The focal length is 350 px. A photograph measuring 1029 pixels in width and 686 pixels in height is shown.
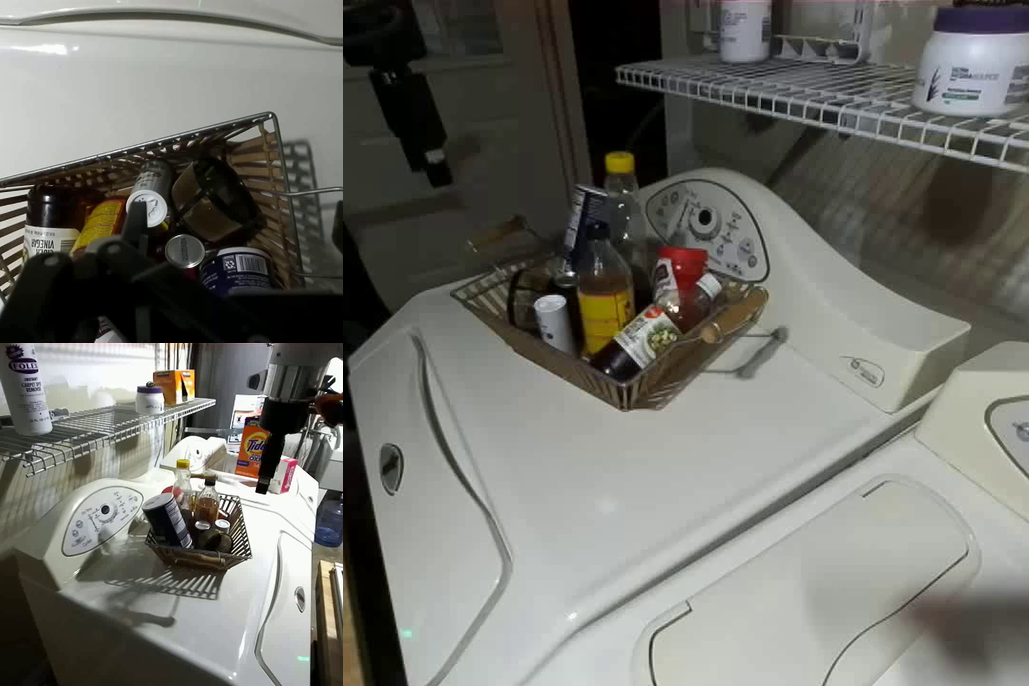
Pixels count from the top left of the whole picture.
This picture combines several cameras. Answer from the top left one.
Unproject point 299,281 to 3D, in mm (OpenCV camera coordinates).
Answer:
(142, 122, 384)

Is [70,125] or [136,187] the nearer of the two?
[136,187]

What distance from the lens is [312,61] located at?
380 millimetres

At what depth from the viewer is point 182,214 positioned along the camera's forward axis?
34.6 cm

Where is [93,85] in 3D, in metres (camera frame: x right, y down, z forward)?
(-0.090, -0.100, 0.407)

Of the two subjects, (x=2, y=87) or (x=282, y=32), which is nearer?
(x=282, y=32)

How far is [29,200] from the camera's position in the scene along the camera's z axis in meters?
0.40

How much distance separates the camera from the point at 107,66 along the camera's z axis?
39.9cm

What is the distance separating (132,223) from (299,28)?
0.33 m

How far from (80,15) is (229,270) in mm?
324

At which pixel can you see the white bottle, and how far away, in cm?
[155,209], 34.7 cm

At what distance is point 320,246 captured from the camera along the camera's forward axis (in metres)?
0.46

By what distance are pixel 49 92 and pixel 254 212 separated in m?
0.27

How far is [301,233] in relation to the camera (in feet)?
1.49

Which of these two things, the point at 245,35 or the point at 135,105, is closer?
the point at 245,35

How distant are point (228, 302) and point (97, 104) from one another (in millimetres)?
363

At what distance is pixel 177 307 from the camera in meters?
0.08

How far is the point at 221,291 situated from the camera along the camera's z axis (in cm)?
36.4
